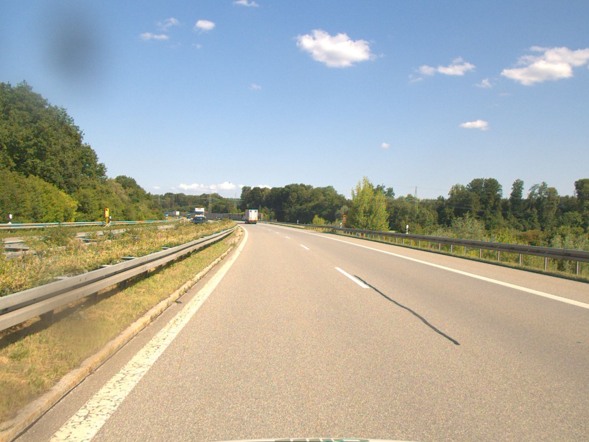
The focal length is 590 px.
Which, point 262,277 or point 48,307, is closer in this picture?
point 48,307

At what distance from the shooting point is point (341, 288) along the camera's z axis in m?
13.5

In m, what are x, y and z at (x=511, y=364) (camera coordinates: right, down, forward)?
(2.33, 1.47, 6.41)

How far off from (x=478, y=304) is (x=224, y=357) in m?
5.91

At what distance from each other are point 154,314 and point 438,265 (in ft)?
42.4

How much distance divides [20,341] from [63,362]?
89 centimetres

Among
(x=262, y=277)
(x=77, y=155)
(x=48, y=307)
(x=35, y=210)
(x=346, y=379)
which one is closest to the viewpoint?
(x=346, y=379)

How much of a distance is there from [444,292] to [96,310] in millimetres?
7527

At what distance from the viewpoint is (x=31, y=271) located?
276 inches

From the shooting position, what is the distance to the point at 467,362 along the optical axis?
21.3ft

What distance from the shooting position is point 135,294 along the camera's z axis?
10437mm

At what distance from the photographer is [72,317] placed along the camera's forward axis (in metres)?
7.84

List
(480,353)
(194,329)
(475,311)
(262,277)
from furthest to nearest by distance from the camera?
(262,277) > (475,311) > (194,329) > (480,353)

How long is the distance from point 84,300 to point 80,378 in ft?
9.51

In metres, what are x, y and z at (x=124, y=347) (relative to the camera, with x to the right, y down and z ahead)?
(-2.00, 1.42, 6.99)

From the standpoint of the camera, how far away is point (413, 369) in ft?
20.1

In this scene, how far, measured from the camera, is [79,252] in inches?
429

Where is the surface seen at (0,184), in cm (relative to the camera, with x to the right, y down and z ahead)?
(-1999, -237, 4021)

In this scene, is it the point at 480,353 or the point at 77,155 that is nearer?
the point at 480,353

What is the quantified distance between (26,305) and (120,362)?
3.69 ft

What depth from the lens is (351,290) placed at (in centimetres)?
1307

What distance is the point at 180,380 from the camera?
18.6 ft

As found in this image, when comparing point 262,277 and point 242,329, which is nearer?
point 242,329
